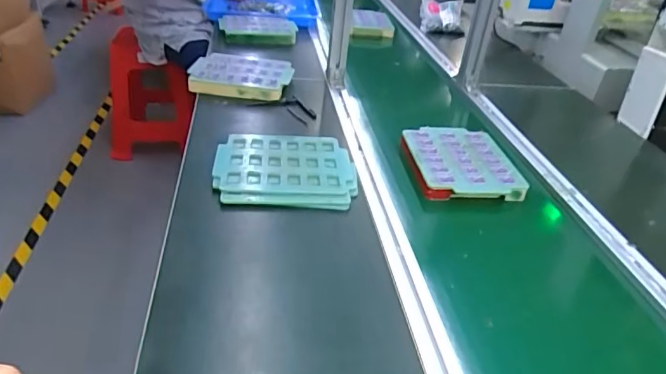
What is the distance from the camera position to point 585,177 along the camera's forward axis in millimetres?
1118

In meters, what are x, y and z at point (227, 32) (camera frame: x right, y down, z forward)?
(-0.298, -0.436, 1.353)

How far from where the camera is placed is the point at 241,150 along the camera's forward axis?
0.83 meters

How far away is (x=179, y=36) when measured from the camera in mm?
1793

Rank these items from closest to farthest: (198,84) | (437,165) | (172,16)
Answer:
(437,165)
(198,84)
(172,16)

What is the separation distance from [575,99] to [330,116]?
0.65 m

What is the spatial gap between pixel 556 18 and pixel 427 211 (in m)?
1.01

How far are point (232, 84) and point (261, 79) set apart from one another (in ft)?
0.27

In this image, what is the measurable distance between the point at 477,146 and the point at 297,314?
52.5cm

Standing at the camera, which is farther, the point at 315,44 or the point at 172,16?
the point at 172,16

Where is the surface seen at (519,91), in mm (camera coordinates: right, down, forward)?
(492, -252, 1266)

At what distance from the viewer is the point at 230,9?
1544 millimetres

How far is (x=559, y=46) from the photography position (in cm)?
151.1

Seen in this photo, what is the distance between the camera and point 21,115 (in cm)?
228.1

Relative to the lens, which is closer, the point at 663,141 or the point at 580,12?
the point at 663,141

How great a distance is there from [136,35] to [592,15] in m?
1.59

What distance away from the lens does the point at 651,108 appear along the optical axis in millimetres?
1051

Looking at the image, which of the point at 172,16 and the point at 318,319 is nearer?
the point at 318,319

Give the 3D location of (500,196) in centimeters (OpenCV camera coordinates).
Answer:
(28.5, 1.6, 81.3)

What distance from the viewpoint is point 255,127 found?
0.92 metres

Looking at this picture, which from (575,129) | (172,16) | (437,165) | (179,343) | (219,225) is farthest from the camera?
(172,16)

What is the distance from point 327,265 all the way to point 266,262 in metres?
0.08

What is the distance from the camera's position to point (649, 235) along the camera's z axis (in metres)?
1.03
